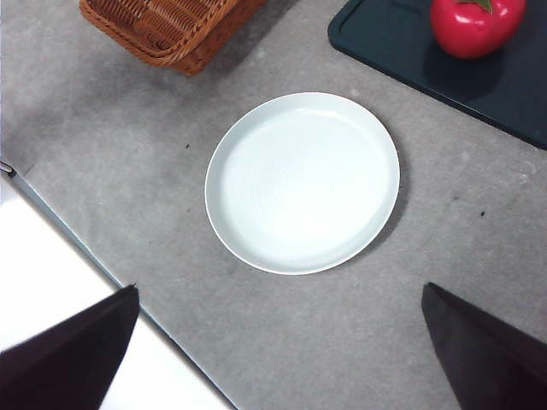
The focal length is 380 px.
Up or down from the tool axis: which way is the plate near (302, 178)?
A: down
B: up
A
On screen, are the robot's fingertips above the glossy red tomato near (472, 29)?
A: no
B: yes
A
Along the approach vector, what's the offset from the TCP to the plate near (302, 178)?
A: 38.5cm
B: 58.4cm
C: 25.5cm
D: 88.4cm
C
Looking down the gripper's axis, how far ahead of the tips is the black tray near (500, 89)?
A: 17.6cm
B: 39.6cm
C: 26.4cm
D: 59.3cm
C
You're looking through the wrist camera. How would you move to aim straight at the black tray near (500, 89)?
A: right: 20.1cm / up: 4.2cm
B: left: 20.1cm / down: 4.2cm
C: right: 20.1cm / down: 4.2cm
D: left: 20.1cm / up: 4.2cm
A
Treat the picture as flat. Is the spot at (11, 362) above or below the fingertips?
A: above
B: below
B
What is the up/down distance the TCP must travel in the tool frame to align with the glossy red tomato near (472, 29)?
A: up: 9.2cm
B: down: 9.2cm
A
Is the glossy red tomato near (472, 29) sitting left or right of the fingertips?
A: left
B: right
B
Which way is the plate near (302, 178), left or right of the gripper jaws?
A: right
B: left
A
